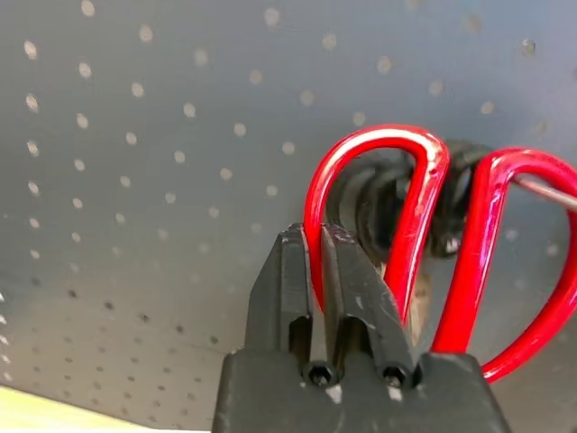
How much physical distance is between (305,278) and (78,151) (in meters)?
0.140

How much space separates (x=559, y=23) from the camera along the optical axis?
5.22 inches

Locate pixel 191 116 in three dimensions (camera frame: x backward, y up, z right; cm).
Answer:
(-16.0, 4.5, -4.3)

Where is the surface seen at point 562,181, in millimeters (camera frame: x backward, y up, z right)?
(-108, 11, 84)

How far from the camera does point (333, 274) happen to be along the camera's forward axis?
9.2 cm

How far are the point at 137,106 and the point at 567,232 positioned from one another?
0.702 ft

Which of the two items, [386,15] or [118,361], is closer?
[386,15]

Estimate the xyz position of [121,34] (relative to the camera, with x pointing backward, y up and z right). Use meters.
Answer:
(-0.145, 0.074, -0.067)

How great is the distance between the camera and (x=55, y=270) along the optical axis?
0.211m

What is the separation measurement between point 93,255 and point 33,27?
11.5 cm

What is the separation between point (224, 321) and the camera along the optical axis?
222mm

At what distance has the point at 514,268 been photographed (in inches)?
7.41

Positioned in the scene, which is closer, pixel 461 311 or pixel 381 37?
pixel 461 311

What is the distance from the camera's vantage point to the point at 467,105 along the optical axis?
0.149 meters

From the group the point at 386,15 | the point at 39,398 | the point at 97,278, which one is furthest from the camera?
the point at 39,398

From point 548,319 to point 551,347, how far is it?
133 mm

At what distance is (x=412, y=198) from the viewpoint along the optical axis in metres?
0.112

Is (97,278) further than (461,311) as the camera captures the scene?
Yes

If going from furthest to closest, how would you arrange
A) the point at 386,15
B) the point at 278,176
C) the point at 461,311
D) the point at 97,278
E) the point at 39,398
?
1. the point at 39,398
2. the point at 97,278
3. the point at 278,176
4. the point at 386,15
5. the point at 461,311

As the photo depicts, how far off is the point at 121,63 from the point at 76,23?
0.021 metres

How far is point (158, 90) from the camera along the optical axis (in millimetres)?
155

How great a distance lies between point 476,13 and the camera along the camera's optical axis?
132 mm

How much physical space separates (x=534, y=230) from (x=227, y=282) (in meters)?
0.163
